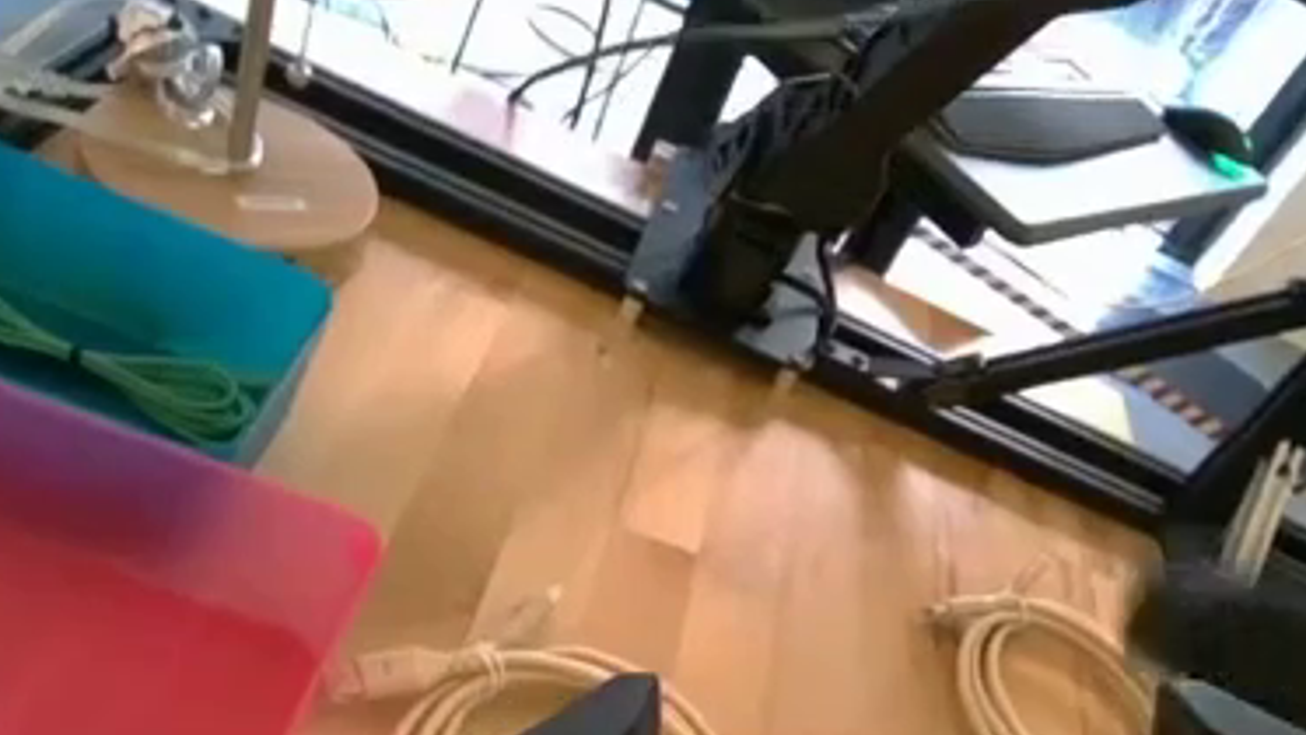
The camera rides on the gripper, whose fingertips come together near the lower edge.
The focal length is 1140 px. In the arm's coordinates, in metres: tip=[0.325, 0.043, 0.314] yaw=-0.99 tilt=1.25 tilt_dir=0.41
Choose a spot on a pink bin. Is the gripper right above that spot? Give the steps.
Pink bin: at (12, 607)
Going straight down, the gripper lands: below the image
Offset right in the image ≈ -0.180 m
Offset up in the image ≈ 0.223 m
Image right, in the arm's axes = (cos(yaw), sin(yaw)) = (cos(-0.99), sin(-0.99)) = (0.549, -0.836)
Image up, in the arm's axes = (-sin(yaw), cos(yaw)) = (0.836, 0.549)
Move = offset right × image right + offset up × image up = -0.180 × (0.549, -0.836) + 0.223 × (0.836, 0.549) = (0.088, 0.273) m
Target = tip + move = (0.325, 0.043) + (0.088, 0.273) = (0.413, 0.316) m
Length of the move = √(0.088² + 0.273²) = 0.287 m
Lined up (within 0.02 m)? 0.287 ≥ 0.02, so no
